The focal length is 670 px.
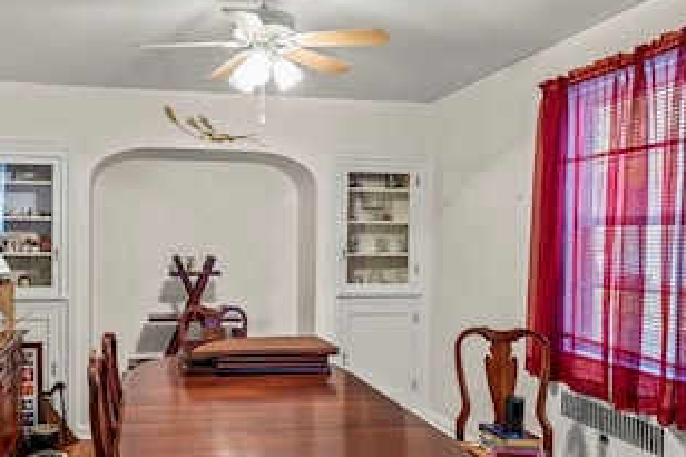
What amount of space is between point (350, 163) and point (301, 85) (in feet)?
2.35

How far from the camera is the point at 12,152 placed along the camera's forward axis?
4.26 metres

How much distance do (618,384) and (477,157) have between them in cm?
192

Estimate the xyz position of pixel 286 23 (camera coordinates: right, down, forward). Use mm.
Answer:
(-231, -790, 2616)

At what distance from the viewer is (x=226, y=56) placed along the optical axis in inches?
151

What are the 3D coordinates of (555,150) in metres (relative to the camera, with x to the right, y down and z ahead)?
(1.08, -0.40, 3.64)

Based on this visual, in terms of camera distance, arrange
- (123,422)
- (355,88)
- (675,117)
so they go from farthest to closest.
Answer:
(355,88), (675,117), (123,422)

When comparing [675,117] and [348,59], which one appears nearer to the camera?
[675,117]

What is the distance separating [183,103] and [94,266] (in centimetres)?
139

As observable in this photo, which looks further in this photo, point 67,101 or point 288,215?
point 288,215

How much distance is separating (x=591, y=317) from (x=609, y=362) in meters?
0.31

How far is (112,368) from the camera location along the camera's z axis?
2.26 meters

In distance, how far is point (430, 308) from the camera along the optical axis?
521 cm

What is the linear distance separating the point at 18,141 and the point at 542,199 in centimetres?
328

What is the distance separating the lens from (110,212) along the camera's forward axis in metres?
4.91

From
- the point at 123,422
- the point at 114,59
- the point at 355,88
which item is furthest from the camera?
the point at 355,88

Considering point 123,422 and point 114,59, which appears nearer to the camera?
point 123,422

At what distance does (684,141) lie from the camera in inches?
112

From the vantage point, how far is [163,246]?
16.5 ft

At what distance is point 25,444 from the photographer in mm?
3943

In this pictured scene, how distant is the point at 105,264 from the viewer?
193 inches

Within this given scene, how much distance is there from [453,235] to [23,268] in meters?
3.02

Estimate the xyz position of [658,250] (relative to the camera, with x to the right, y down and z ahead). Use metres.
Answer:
(1.29, 0.10, 2.97)
